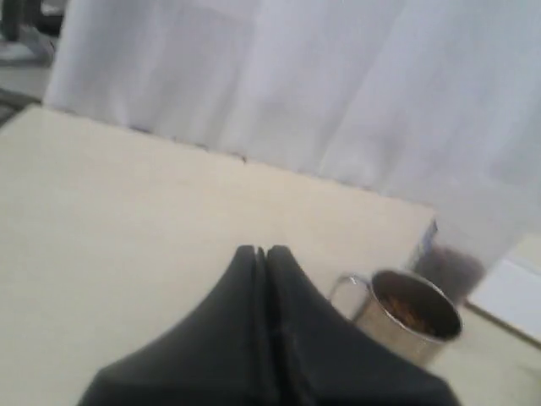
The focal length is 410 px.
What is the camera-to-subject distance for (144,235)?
0.435 metres

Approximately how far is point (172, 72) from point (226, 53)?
82 millimetres

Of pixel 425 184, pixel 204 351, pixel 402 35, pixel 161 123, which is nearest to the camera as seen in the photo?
pixel 204 351

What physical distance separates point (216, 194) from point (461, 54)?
1.335 feet

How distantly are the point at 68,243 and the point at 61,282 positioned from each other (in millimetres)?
53

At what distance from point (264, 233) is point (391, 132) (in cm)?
29.3

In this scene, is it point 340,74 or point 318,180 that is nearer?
point 340,74

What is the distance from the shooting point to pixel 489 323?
49.1 cm

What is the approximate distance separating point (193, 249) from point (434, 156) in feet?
1.470

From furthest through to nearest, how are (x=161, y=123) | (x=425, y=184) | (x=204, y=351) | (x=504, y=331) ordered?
(x=425, y=184) > (x=161, y=123) > (x=504, y=331) > (x=204, y=351)

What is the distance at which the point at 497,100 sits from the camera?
64.9 centimetres

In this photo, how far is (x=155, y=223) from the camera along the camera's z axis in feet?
1.501

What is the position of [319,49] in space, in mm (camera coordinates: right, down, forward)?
(73, -192, 594)

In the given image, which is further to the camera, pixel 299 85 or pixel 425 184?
pixel 425 184

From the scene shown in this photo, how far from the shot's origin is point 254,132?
2.140 feet

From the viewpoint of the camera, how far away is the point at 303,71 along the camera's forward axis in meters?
0.608

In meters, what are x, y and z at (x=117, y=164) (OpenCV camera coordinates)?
(-0.196, -0.026, 0.542)

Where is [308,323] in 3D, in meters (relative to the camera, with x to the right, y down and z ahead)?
(0.007, 0.025, 0.075)

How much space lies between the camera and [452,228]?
1.299 feet

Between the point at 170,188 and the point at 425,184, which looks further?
the point at 425,184

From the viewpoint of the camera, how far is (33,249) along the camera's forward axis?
37.4 cm

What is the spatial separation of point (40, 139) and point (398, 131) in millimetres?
515

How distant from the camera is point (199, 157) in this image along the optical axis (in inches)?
24.74
